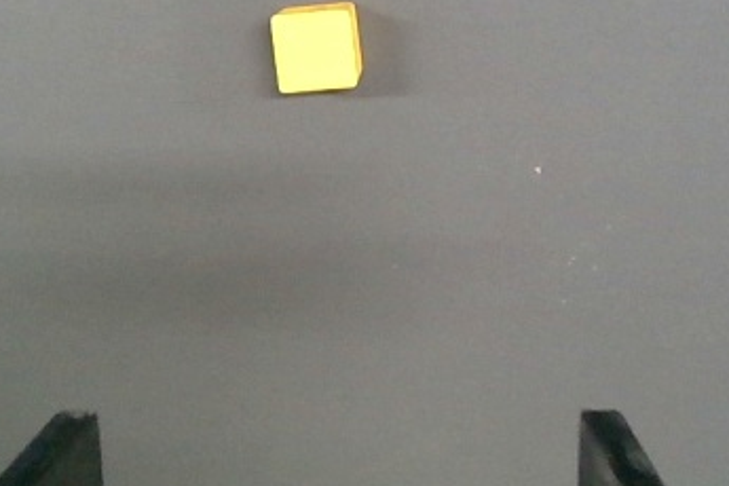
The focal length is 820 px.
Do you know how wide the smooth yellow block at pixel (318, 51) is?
It measures about 0.051 m.
